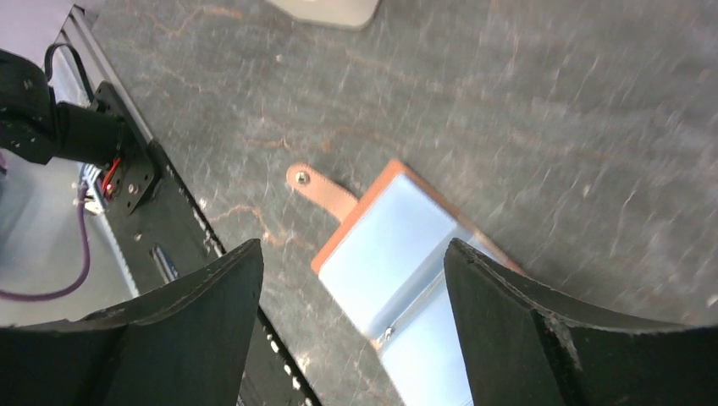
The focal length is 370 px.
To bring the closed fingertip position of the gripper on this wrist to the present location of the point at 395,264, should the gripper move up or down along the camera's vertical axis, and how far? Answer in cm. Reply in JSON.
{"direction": "down", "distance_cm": 2.2}

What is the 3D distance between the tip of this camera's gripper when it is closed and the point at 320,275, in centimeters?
12.0

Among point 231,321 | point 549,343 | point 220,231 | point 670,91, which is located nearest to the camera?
point 549,343

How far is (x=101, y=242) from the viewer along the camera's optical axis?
43.8cm

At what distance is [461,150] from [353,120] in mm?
89

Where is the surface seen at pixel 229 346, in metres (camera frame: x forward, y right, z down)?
(0.108, -0.038, 0.042)

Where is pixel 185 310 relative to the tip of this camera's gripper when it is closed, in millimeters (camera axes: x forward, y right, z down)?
(-68, -37, 7)

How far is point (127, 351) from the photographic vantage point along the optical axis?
61mm

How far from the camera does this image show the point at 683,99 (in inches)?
7.22

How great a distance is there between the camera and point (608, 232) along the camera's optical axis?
0.19 metres

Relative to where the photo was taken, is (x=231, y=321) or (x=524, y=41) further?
(x=524, y=41)

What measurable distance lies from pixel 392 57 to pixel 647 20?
0.496 feet

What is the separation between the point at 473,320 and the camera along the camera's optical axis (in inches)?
4.38

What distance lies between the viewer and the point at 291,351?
282mm

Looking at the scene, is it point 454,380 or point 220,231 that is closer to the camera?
point 454,380

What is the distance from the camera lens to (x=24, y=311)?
514 millimetres

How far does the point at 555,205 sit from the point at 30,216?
0.69 meters

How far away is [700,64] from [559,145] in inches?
2.82

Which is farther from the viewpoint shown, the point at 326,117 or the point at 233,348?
the point at 326,117

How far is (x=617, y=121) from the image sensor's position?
0.644 feet

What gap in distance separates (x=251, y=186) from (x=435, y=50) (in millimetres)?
190

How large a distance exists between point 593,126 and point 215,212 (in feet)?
1.01

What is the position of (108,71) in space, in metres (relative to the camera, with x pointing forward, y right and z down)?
(0.490, -0.336, -0.180)

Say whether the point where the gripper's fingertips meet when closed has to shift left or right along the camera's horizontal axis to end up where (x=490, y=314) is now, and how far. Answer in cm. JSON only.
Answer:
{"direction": "right", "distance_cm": 3.7}

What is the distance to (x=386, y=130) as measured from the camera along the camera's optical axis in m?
0.27

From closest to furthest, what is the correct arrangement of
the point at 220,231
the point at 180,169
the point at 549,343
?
the point at 549,343 < the point at 220,231 < the point at 180,169

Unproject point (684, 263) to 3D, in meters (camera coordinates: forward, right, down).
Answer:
(0.175, 0.158, 0.029)
